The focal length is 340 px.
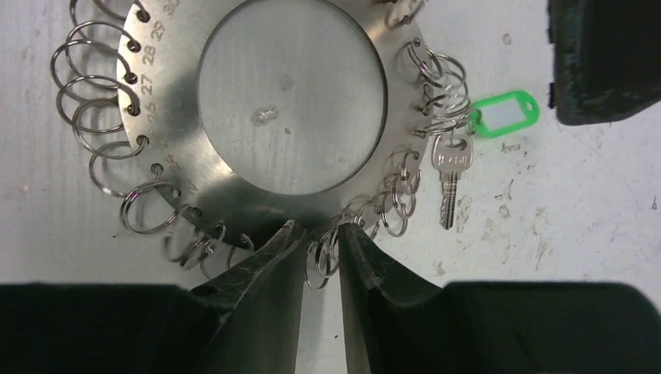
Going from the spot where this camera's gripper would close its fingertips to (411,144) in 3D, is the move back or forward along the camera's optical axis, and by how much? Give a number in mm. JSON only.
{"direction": "forward", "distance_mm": 24}

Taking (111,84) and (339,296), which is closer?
(111,84)

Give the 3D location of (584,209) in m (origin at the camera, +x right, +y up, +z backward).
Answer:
(0.178, -0.016, -0.233)

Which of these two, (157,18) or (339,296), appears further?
(339,296)

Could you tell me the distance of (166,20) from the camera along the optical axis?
0.128m

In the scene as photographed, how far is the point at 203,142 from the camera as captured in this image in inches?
5.38

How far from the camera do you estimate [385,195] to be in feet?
0.565

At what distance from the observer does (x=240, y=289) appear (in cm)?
7.4

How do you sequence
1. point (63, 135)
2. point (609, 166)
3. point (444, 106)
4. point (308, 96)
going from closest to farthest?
1. point (63, 135)
2. point (308, 96)
3. point (444, 106)
4. point (609, 166)

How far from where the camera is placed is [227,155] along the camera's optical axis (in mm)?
142

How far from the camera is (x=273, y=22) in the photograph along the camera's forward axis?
0.142m

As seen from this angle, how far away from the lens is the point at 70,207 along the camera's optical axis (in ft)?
0.407

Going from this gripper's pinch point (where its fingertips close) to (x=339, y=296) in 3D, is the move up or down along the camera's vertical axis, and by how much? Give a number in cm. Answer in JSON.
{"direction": "down", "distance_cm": 3.7}

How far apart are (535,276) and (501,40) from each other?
0.497 feet

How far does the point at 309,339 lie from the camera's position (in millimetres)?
167

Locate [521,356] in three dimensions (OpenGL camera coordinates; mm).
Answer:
(17, -15, -30)

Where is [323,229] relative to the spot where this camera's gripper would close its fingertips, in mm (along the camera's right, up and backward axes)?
(1, -2, -11)

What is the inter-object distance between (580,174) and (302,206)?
0.197 metres

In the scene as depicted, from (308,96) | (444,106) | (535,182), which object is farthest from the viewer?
(535,182)

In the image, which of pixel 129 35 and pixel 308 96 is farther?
pixel 308 96

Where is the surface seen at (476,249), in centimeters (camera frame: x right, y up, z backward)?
(8.8, -3.8, -20.0)

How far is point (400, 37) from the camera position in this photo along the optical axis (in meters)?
0.164

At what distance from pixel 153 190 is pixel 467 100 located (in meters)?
0.161

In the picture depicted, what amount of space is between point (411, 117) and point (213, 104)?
95mm

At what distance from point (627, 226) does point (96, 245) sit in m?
0.340

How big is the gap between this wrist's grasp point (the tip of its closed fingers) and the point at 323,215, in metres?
0.011

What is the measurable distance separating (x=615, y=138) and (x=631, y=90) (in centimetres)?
22.7
